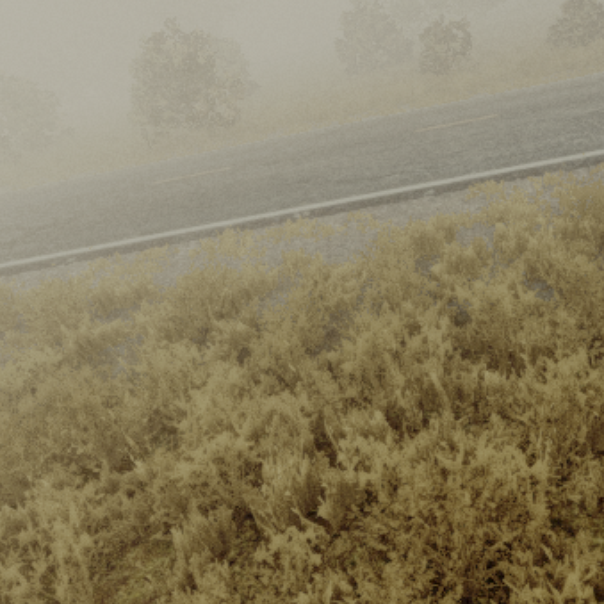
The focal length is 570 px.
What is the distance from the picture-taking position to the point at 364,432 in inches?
160

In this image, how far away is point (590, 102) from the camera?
1055 cm

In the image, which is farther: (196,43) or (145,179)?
(196,43)

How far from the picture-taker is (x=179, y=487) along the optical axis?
4012 mm

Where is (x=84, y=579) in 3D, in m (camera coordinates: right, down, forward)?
(-1.26, 1.62, 3.62)

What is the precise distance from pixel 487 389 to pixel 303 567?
6.41 feet

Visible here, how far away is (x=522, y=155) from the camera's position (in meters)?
8.68

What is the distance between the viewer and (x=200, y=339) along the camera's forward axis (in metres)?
6.19

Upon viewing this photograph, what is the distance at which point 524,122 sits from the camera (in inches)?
407

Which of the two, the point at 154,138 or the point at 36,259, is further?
the point at 154,138

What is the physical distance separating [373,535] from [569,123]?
29.0 feet

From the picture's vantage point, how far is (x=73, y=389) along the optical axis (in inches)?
199

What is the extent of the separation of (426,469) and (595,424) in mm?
1282

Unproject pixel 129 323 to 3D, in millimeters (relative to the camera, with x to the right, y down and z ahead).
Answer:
(-1903, 211, 6650)

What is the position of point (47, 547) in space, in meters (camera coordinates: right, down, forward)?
(-1.74, 1.68, 4.28)

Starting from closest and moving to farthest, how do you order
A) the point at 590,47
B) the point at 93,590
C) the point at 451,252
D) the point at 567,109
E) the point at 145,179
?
the point at 93,590 → the point at 451,252 → the point at 567,109 → the point at 145,179 → the point at 590,47

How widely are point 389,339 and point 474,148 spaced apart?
6.44m

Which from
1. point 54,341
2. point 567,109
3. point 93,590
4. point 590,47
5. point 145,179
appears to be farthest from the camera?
point 590,47

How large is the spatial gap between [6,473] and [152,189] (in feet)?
28.0

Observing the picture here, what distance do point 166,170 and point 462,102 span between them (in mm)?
7675

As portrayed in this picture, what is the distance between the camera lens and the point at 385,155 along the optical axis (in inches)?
411

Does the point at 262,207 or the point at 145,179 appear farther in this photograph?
the point at 145,179

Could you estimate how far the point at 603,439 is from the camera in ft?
11.9
